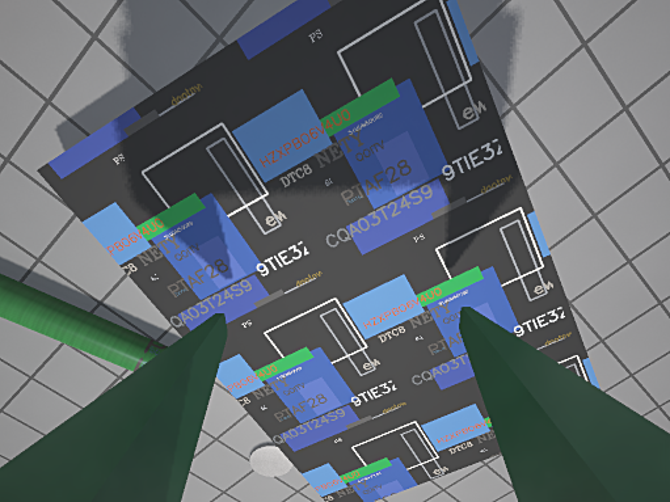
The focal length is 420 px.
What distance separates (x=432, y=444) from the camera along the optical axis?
0.21 meters

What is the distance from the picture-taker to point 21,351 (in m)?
0.20

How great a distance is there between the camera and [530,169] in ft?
0.56

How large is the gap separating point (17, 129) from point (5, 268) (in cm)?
6.4

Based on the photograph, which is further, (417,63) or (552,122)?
(552,122)

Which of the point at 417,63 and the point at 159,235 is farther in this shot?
the point at 159,235

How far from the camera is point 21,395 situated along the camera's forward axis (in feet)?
0.70

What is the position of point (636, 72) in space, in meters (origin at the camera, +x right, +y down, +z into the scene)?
(0.112, -0.066, 0.155)

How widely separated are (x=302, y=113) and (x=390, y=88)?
3.0 cm

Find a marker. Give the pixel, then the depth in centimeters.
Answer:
(74,325), 18.0 centimeters

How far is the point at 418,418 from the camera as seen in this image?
198 mm

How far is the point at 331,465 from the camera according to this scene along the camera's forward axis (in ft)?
0.69

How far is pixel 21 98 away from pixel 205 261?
0.09 meters

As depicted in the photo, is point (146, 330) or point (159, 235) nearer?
point (159, 235)

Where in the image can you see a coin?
[269, 460]

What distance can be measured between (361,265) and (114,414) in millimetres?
98

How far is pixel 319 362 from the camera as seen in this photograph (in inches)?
7.20

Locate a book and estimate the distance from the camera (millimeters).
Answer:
(335, 233), 158 millimeters

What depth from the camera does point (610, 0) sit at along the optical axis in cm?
14.5

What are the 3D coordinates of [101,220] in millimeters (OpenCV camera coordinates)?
(-86, -11, 153)
